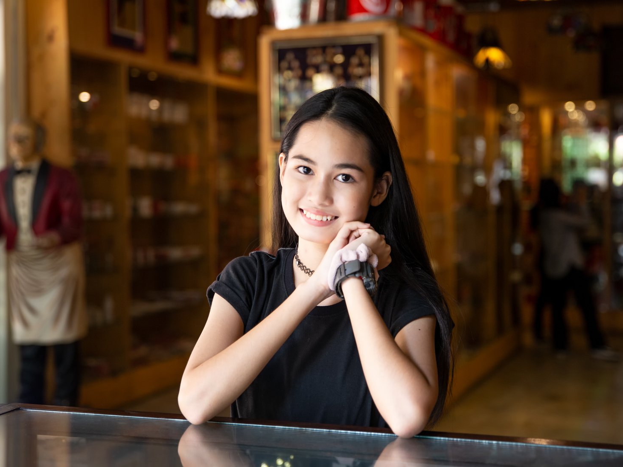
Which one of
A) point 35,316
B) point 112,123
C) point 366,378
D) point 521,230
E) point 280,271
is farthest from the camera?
point 521,230

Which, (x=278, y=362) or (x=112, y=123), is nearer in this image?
(x=278, y=362)

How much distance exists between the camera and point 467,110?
6266 mm

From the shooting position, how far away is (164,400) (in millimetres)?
5556

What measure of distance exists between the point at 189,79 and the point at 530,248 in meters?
4.19

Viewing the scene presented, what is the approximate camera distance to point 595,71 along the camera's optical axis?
8.78m

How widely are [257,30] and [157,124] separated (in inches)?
64.9

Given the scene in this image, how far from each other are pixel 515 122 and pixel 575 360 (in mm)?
2365

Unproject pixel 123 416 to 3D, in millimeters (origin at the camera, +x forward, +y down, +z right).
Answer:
(1384, 320, -329)

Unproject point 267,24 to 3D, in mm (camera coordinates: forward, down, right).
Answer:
(7388, -1953, -409)

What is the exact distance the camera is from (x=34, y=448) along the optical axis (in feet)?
4.08

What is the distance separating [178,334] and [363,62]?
3.03 m

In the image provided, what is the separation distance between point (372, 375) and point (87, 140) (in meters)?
4.27

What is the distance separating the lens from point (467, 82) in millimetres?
6309

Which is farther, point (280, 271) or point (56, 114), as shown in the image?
point (56, 114)

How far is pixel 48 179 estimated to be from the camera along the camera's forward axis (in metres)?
4.51

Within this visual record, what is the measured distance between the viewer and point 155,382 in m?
5.76

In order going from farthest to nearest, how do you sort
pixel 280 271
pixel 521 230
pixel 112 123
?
pixel 521 230
pixel 112 123
pixel 280 271

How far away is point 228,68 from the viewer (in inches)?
259

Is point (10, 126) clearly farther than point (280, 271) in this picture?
Yes

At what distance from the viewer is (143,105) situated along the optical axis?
5.83 metres

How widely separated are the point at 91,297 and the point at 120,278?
24 centimetres

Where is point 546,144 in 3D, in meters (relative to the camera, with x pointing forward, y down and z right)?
(8.87, -1.01, 2.65)
